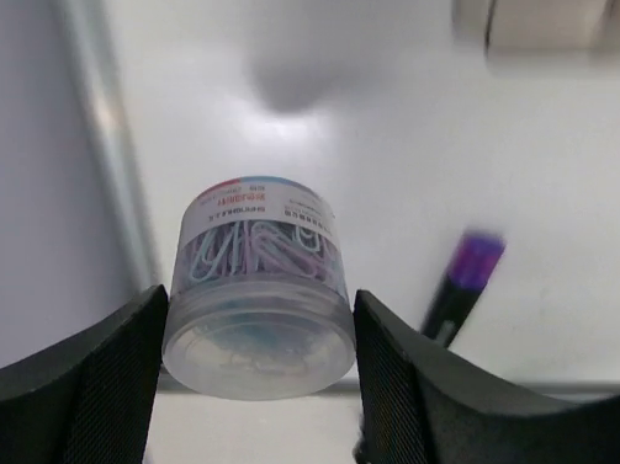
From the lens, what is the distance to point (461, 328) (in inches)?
14.51

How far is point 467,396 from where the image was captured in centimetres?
7.1

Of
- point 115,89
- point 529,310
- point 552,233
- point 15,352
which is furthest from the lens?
point 529,310

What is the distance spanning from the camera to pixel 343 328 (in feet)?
0.442

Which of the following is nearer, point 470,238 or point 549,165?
point 549,165

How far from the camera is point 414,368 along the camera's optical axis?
0.086 meters

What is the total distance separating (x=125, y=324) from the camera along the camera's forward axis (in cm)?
10.7

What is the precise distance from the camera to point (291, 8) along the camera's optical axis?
26.2 centimetres

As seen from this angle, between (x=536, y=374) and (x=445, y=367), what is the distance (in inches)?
13.89

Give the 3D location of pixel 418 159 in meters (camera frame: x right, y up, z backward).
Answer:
(0.067, 0.045, -0.303)

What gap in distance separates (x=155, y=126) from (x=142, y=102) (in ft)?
0.052

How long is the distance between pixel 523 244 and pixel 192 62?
9.56 inches

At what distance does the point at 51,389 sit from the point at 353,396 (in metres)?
0.355

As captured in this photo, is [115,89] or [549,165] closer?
[115,89]

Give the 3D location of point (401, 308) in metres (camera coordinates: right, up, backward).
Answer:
(0.067, -0.057, -0.361)

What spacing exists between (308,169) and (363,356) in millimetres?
198

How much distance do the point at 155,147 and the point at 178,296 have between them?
7.48 inches

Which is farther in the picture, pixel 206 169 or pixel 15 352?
pixel 206 169

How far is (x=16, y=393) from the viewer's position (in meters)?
0.067

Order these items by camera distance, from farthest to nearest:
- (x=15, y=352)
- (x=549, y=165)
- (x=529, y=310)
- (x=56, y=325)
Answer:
1. (x=529, y=310)
2. (x=549, y=165)
3. (x=56, y=325)
4. (x=15, y=352)

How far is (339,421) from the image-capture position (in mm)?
412

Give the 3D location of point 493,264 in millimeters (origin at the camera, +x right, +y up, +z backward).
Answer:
(122, -22, -329)

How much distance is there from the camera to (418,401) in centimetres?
7.5
